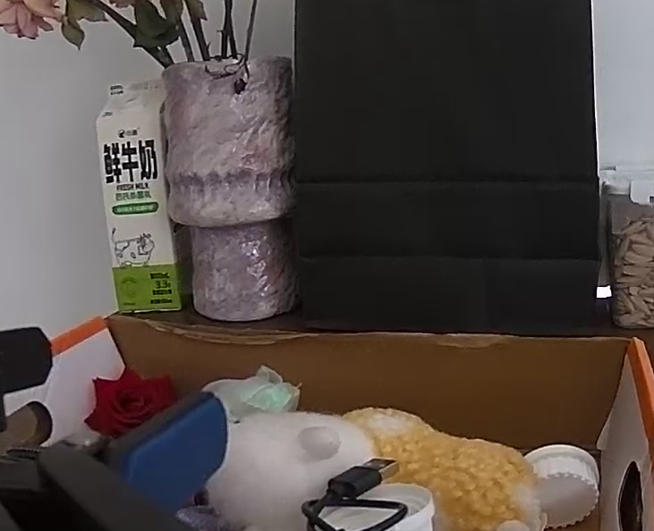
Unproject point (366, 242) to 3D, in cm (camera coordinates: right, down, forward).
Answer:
(3.3, -1.9, 56.1)

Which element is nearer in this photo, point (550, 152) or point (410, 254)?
point (550, 152)

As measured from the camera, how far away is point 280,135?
1.948 feet

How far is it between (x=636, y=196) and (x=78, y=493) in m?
0.481

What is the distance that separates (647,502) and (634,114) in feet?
1.504

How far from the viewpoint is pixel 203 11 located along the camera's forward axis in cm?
53.1

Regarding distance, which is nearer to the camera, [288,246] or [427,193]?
[427,193]

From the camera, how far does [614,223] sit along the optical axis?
0.490 m

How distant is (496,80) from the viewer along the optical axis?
49.4 cm

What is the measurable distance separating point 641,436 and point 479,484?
0.069 metres

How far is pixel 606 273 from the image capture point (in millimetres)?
518

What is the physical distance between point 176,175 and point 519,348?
378 mm

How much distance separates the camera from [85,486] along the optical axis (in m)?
0.079

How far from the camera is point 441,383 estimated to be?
35.2cm

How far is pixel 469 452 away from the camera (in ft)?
0.822

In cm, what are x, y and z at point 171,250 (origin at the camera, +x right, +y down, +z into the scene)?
(-15.8, -1.4, 66.0)
